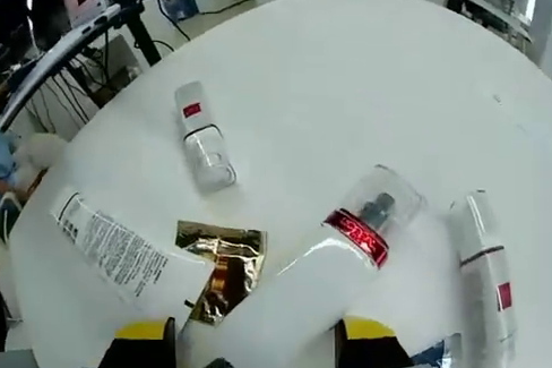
For the printed white tube located at 112,248, the stationary target, which direction must the gold sachet located at 220,268 be moved horizontally in the image? Left
Find the small red-labelled bottle located at 203,144 in the image. Is the printed white tube located at 112,248 to the right or left of it? Left
Compared with 20 mm, is the small red-labelled bottle located at 203,144 narrower? No
Does the printed white tube located at 112,248 lie closer to the camera than the large white bottle located at 289,298, or farther from it? Farther
relative to the printed white tube located at 112,248, is the large white bottle located at 289,298 left or right in the picture? Right
To end up at the small red-labelled bottle located at 203,144, does the large white bottle located at 289,298 have to move farther from the camera or closer to it? Farther
Destination is the large white bottle located at 289,298. Moving the gold sachet located at 220,268 there: closer to the camera or farther from the camera? Closer
